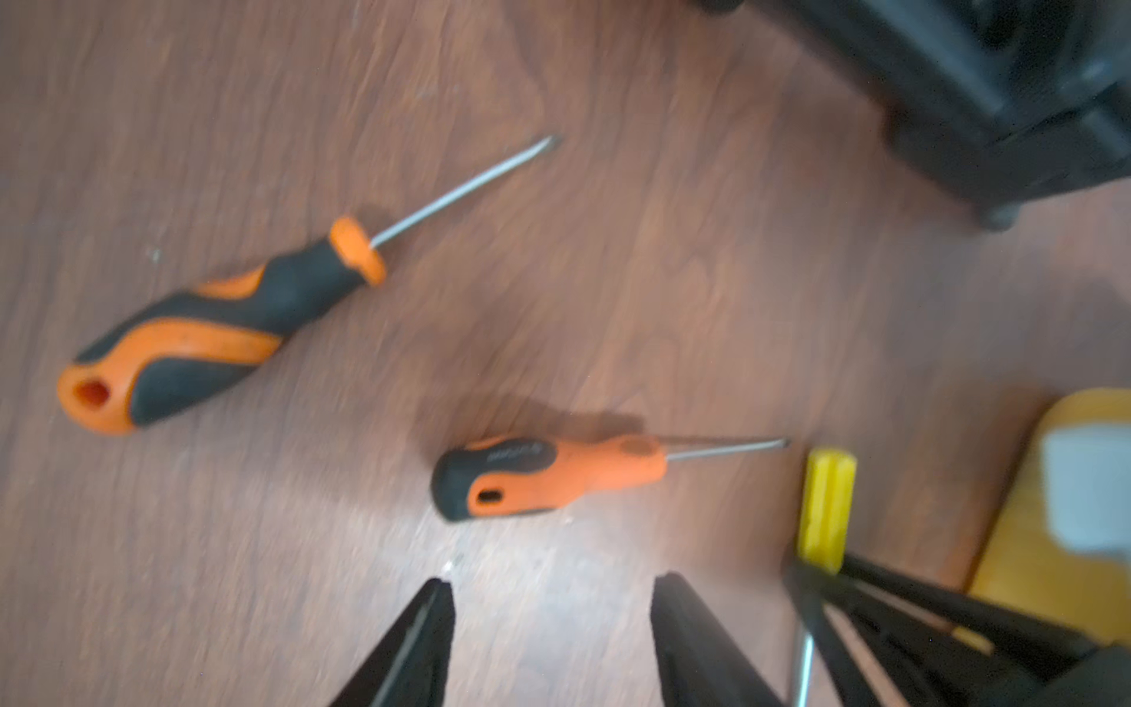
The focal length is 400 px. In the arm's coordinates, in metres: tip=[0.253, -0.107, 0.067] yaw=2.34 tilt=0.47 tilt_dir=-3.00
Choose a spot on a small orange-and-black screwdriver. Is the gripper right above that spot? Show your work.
Small orange-and-black screwdriver: at (551, 473)
Where the gripper would land: (527, 522)
Error right in the picture ≈ 0.008 m
Error up in the picture ≈ 0.014 m
Picture right, in the arm's axes = (cos(yaw), sin(yaw)) = (cos(2.34), sin(2.34)) = (-0.696, 0.718)
Picture up, in the arm's axes = (-sin(yaw), cos(yaw)) = (-0.718, -0.696)
Move = error right × picture right + error up × picture up = 0.008 × (-0.696, 0.718) + 0.014 × (-0.718, -0.696) = (-0.016, -0.004) m
Target = tip + move = (0.253, -0.107) + (-0.016, -0.004) = (0.237, -0.111) m
Distance to move = √((-0.016)² + (-0.004)²) = 0.016 m
Lined up (within 0.02 m)? 0.016 < 0.02, so yes
